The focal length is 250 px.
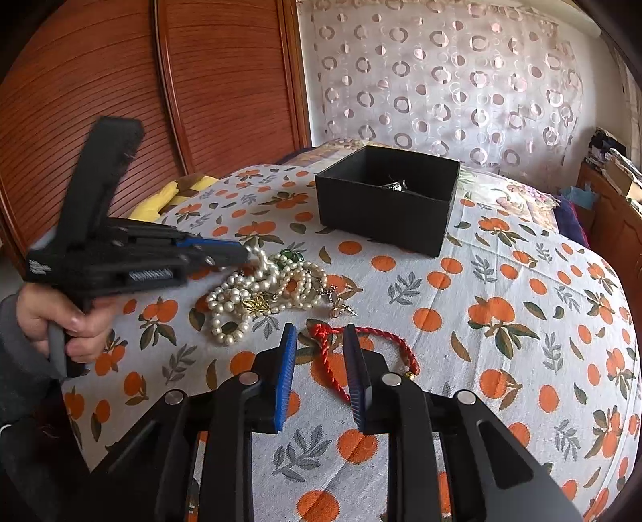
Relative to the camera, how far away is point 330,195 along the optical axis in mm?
227

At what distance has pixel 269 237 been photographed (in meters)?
0.255

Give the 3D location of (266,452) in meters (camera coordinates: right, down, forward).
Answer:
(-0.029, 0.100, 0.107)

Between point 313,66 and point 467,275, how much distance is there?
238.7cm

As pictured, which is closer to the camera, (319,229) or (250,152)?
(319,229)

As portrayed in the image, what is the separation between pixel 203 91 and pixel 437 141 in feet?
5.707

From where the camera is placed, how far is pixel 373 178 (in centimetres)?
31.1

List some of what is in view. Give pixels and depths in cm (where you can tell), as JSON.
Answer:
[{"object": "red cord bracelet", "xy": [390, 335]}, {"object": "bedspread", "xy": [502, 281], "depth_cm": 17.6}, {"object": "open black box", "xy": [385, 197], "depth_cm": 19.5}]

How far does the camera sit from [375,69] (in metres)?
1.473

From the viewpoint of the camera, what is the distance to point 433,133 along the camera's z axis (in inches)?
63.72

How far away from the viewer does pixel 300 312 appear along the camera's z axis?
7.07 inches

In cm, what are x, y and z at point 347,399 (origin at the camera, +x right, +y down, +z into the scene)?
(1.6, 7.4, 12.8)

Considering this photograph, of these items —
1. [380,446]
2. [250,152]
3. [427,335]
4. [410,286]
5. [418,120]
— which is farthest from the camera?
[418,120]

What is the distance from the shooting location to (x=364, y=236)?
23.9cm

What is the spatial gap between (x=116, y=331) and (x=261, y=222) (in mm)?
204

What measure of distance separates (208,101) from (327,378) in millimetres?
1041

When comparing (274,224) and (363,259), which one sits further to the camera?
(274,224)

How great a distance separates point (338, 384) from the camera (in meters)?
0.135
